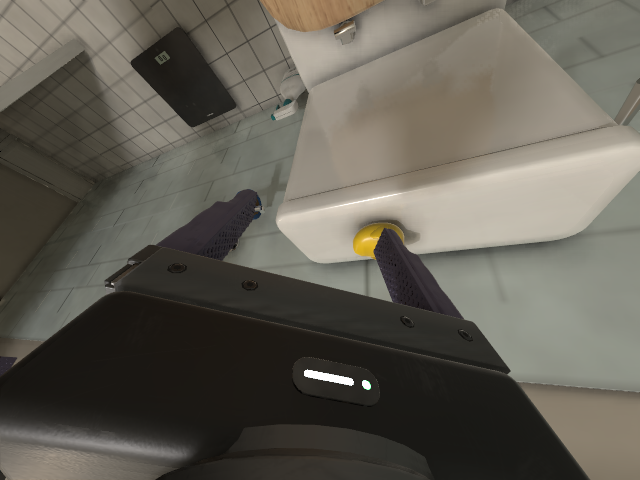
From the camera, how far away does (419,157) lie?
0.300m

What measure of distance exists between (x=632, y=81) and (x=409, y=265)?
0.672 metres

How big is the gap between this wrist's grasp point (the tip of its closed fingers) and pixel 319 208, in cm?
14.3

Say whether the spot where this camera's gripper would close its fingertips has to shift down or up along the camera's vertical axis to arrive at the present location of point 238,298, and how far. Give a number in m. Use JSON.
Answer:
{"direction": "down", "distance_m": 0.029}

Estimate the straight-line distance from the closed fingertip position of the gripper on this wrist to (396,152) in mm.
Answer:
206

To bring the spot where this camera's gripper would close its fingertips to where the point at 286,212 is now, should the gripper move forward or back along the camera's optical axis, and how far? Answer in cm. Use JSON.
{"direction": "forward", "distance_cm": 16.1}

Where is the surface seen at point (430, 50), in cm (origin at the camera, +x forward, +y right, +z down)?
(41.9, 20.2, -34.7)

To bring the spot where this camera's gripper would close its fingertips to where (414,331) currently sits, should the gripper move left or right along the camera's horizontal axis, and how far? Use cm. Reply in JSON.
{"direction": "right", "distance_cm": 3.0}

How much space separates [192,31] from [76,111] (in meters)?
0.823

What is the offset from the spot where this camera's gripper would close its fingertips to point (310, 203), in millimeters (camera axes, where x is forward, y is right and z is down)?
(149, -13, -40)

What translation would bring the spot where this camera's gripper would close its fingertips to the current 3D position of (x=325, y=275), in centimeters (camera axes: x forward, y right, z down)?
(29.6, 1.3, 8.8)

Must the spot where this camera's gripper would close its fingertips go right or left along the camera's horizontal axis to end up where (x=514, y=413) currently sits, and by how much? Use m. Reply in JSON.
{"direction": "right", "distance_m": 0.047}

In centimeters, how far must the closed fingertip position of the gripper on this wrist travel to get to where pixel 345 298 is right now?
11.6

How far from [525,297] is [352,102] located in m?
0.430

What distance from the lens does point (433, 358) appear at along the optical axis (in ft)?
0.205

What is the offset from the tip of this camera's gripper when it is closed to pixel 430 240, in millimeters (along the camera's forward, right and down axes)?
(176, 175, 14)

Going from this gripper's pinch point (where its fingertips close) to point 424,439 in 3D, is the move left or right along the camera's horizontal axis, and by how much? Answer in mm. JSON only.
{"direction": "right", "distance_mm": 21}

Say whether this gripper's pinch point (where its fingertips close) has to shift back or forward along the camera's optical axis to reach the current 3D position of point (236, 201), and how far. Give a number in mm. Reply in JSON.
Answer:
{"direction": "back", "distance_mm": 40}

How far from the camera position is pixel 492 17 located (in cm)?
39.3

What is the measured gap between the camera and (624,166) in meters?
0.220
